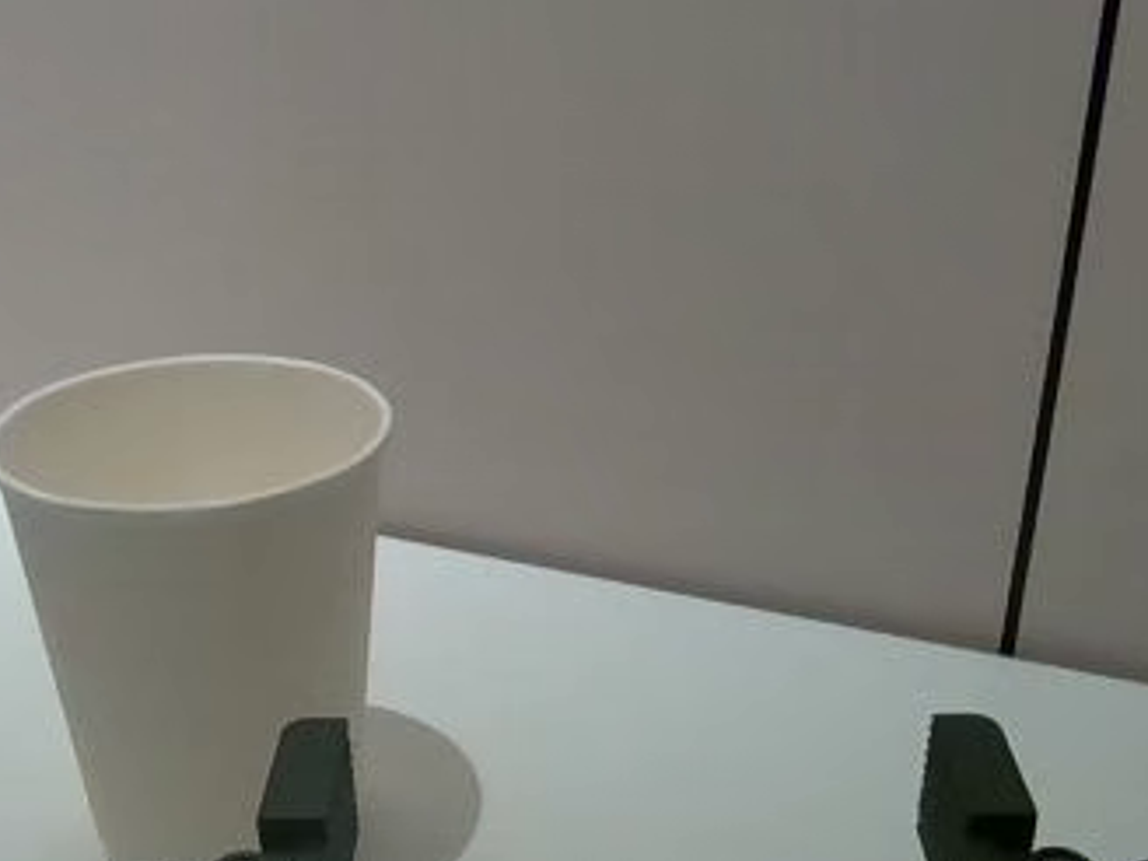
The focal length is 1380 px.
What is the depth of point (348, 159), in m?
0.462
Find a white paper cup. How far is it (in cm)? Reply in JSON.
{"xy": [106, 463], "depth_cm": 33.5}
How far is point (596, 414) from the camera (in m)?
0.466
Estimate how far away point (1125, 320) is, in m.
0.392
